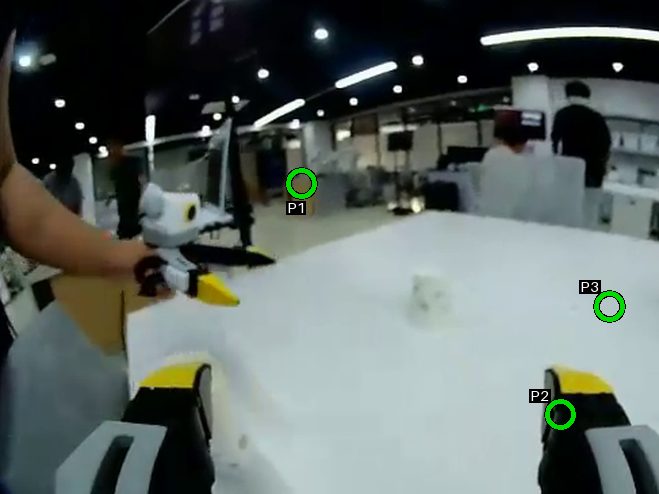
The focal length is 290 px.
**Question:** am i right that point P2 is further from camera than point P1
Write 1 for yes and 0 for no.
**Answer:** 0

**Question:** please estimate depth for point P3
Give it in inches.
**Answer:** 12.0 in

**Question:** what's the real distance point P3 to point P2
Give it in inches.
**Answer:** 18.7 in

